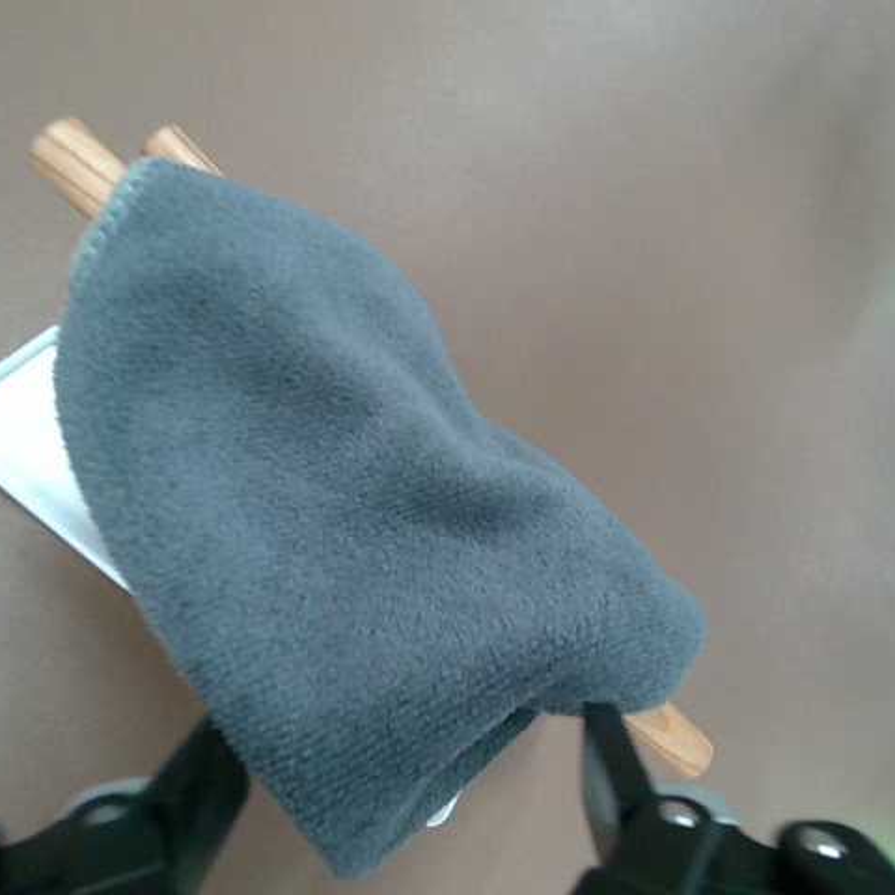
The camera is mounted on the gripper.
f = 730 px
Can you estimate how far the rods near <86, 157> is from the towel near <347, 541> (cm)? A rough figure will do. -> About 11 cm
How far off is the towel near <347, 541> from whoever took this picture (cm)? A rough figure will do. -> About 14 cm
How big is the towel near <347, 541> along its longest side (cm)? A rough figure will do. -> About 13 cm
Let me know the depth of the rods near <86, 157>. Measure in cm. A rough figure will do. -> About 16 cm
